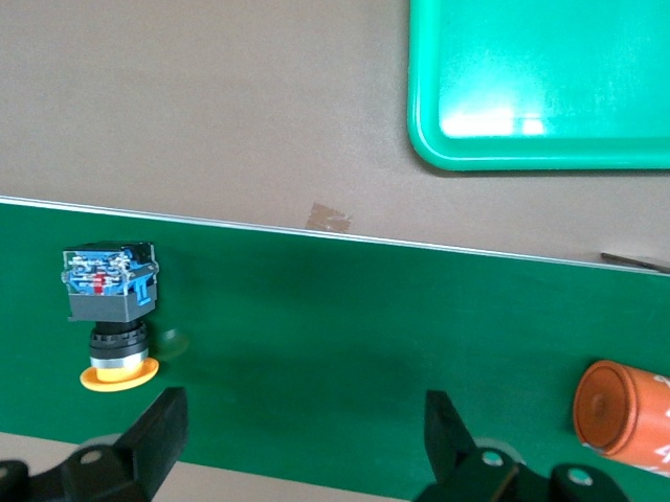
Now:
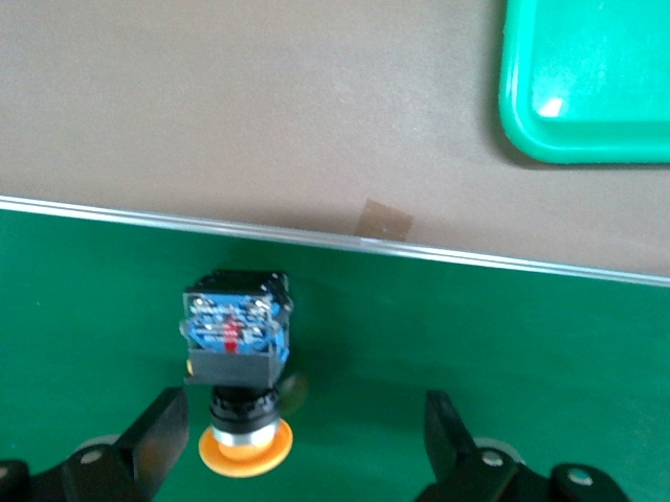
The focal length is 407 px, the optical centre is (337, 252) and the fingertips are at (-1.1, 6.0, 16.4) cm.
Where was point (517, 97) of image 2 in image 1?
[421, 119]
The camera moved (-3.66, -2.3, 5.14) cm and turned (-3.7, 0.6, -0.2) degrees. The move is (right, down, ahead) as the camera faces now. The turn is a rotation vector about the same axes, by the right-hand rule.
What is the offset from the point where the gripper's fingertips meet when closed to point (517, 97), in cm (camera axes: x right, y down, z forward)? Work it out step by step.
In image 1: (421, 119)
Lens distortion: small
Without the rotation = (421, 119) rotated by (3.7, -0.6, 0.2) degrees = (419, 90)
Parallax in x = 419 - 517 = -98 px
Pixels from centre = 419 - 337 = 82 px
Depth = (focal length * move right - pixels from centre * move ahead) / parallax = (407 * (-3.66) - 82 * 5.14) / (-98) = (-1489.62 - 421.48) / (-98) = -1911.1 / (-98) = 19.5 cm
Right of the camera = (x - centre x) * depth / focal length = (517 - 337) * 19.5 / 407 = 8.6 cm
Down from the camera = (y - centre y) * depth / focal length = (97 - 252) * 19.5 / 407 = -7.4 cm
Offset = (right, down, depth) - fingertips = (8.6, -7.4, 19.5) - (-1.1, 6.0, 16.4) = (9.7, -13.4, 3.1) cm
If I closed now, would that point be between the fingertips? no
